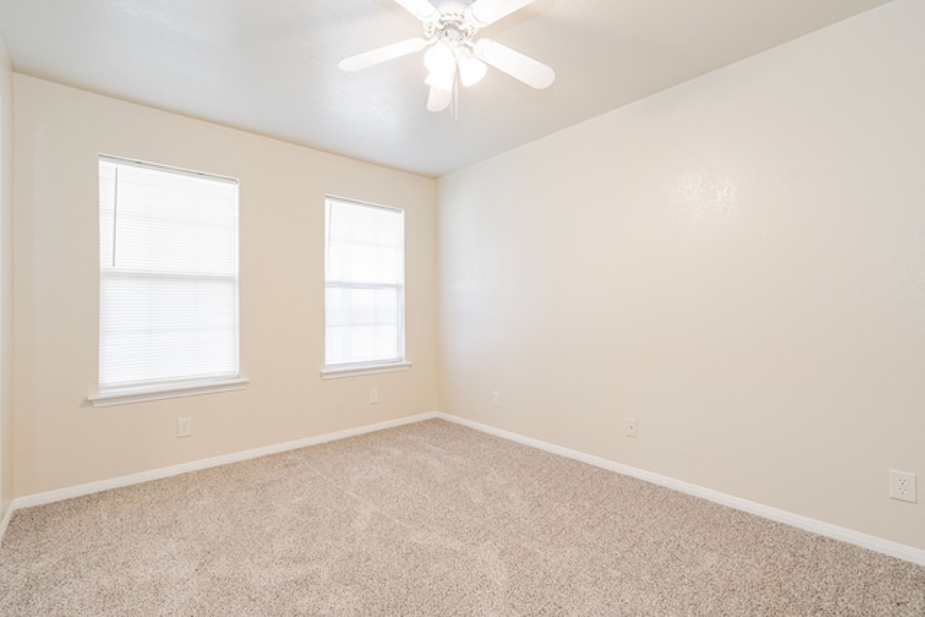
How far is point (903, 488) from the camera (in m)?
1.851
